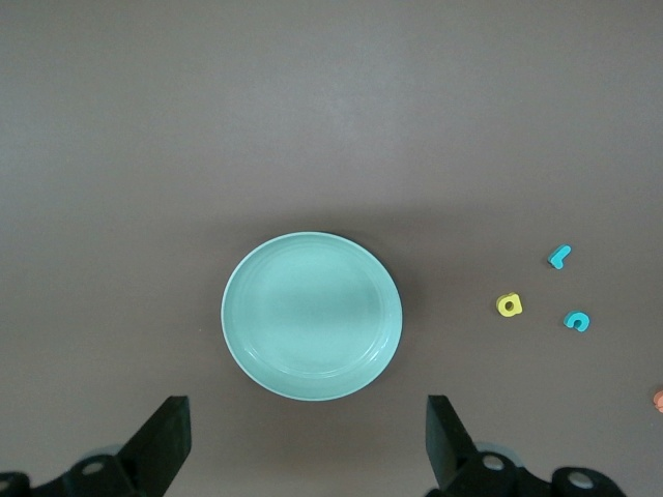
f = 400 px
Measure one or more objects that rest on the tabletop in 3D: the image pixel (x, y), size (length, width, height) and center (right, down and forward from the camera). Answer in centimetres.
1. turquoise plate: [308, 316]; [19.2, 18.9, 2.1]; [-2.1, 7.7, 45.0] cm

